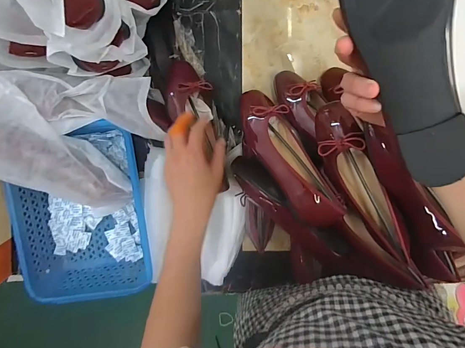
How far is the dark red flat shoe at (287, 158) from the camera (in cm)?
50.5
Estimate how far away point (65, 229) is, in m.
0.543
